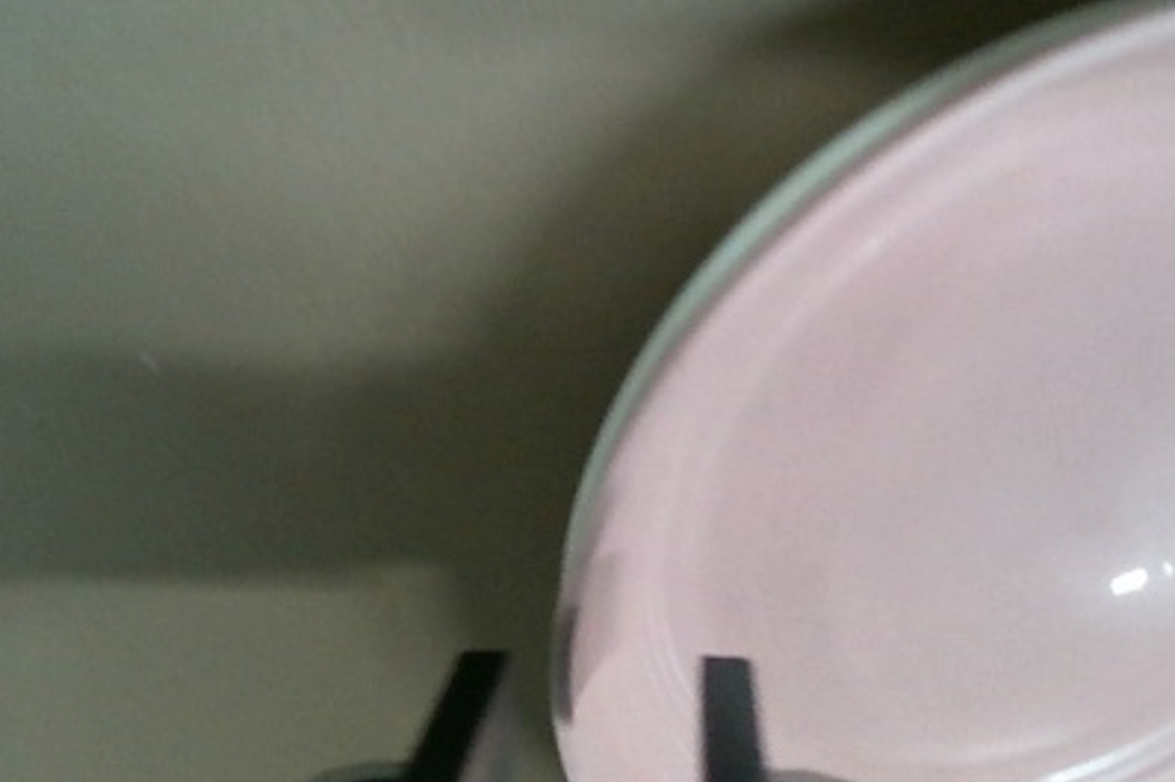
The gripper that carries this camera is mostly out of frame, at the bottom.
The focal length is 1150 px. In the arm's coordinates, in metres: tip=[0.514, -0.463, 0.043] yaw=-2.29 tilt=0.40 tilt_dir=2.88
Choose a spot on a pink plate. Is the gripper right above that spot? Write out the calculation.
Pink plate: pixel (1120, 450)
Going straight down, the gripper lands at: (589, 694)
Gap right in the image: about 0.092 m
Gap up in the image: about 0.026 m
Image right, in the arm's axes = (cos(yaw), sin(yaw)) = (cos(-2.29), sin(-2.29)) = (-0.659, -0.752)
Image up, in the arm's axes = (-sin(yaw), cos(yaw)) = (0.752, -0.659)
Move = gap right * image right + gap up * image up = 0.092 * (-0.659, -0.752) + 0.026 * (0.752, -0.659) = (-0.041, -0.086) m
New position = tip + move = (0.514, -0.463) + (-0.041, -0.086) = (0.473, -0.549) m
Distance to move = sqrt((-0.041)^2 + (-0.086)^2) = 0.095 m
Lined up (within 0.02 m)? 0.095 >= 0.02, so no
